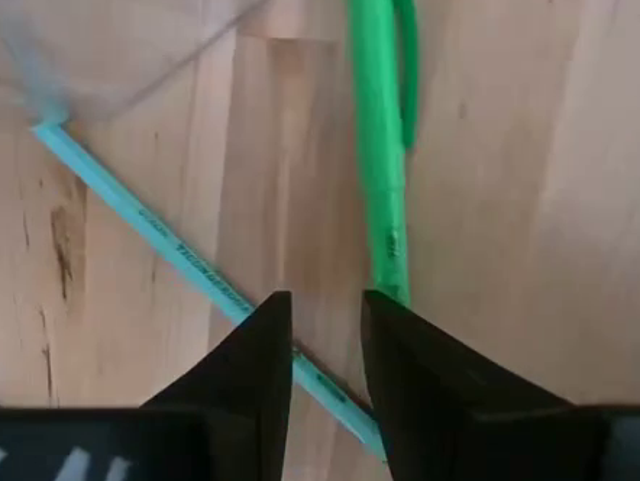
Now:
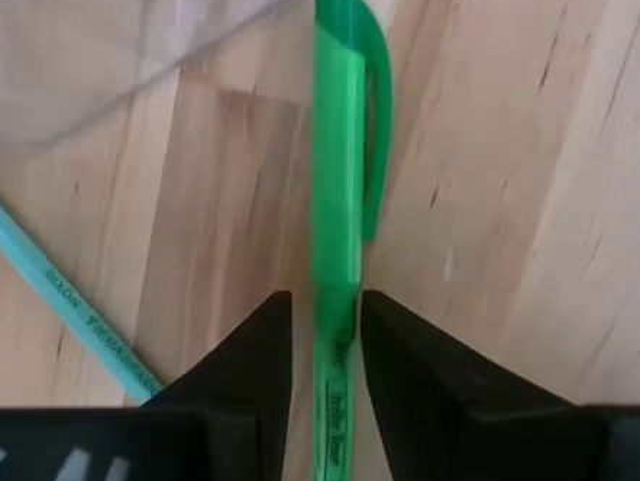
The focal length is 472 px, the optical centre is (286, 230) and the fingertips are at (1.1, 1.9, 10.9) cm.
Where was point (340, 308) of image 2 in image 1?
[390, 208]
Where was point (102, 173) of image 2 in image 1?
[177, 123]
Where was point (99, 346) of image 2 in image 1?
[187, 267]
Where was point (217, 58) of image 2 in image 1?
[266, 14]
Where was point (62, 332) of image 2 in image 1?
[155, 260]
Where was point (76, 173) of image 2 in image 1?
[155, 125]
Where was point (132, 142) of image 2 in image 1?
[200, 94]
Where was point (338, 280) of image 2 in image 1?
[385, 185]
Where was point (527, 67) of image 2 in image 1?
out of view
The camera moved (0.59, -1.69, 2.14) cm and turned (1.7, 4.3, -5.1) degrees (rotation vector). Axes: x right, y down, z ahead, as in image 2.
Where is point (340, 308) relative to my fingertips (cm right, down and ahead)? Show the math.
In image 1: (390, 208)
Lens distortion: small
Corrected for the turn = (390, 208) rotated by (-1.7, -4.3, 5.1) degrees = (354, 230)
Parallax in y = 230 - 308 = -78 px
Pixels from centre = 230 - 230 = 0 px
Depth = (focal length × move down - pixels from centre × move ahead) / parallax = (472 × (-1.69) - 0 × 2.14) / (-78) = (-797.68 - 0) / (-78) = -797.68 / (-78) = 10.2 cm
Right of the camera = (x - centre x) × depth / focal length = (340 - 286) × 10.2 / 472 = 1.2 cm
Down from the camera = (y - centre y) × depth / focal length = (308 - 230) × 10.2 / 472 = 1.7 cm
From the fingertips = (right, down, depth) - fingertips = (1.2, 1.7, 10.2) - (1.1, 1.9, 10.9) = (0.1, -0.2, -0.7) cm
Between the fingers? yes
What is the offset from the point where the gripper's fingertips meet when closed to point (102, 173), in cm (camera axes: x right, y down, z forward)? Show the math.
In image 1: (177, 123)
Lens distortion: small
Corrected for the turn = (177, 123) rotated by (-1.7, -4.3, 5.1) degrees = (149, 125)
Parallax in y = 125 - 173 = -48 px
Pixels from centre = 125 - 230 = -105 px
Depth = (focal length × move down - pixels from centre × move ahead) / parallax = (472 × (-1.69) - (-105) × 2.14) / (-48) = (-797.68 - (-224.7)) / (-48) = -572.98 / (-48) = 11.9 cm
Right of the camera = (x - centre x) × depth / focal length = (102 - 286) × 11.9 / 472 = -4.6 cm
Down from the camera = (y - centre y) × depth / focal length = (173 - 230) × 11.9 / 472 = -1.4 cm
From the fingertips = (right, down, depth) - fingertips = (-4.6, -1.4, 11.9) - (1.1, 1.9, 10.9) = (-5.7, -3.3, 1.0) cm
Between the fingers? no
